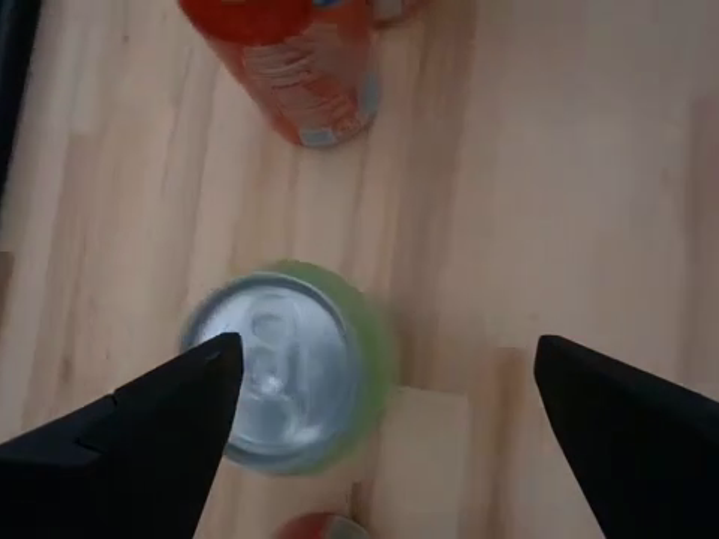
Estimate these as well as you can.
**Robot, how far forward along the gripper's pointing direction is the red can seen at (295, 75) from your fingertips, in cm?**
10.7 cm.

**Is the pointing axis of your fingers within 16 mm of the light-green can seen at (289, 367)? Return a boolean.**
false

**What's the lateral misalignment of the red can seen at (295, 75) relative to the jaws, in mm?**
About 32 mm left, I think.

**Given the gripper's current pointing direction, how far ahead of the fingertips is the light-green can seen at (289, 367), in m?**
0.017 m ahead.

